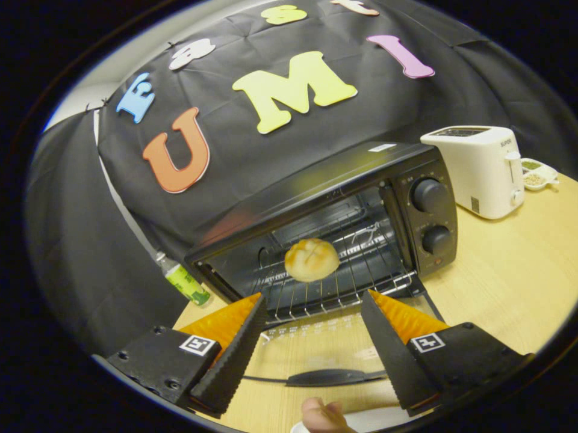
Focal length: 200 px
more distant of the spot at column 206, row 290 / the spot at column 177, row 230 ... The spot at column 177, row 230.
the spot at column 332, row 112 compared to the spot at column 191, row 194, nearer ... The spot at column 332, row 112.
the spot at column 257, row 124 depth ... 0.551 m.
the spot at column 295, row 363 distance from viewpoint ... 0.188 m.
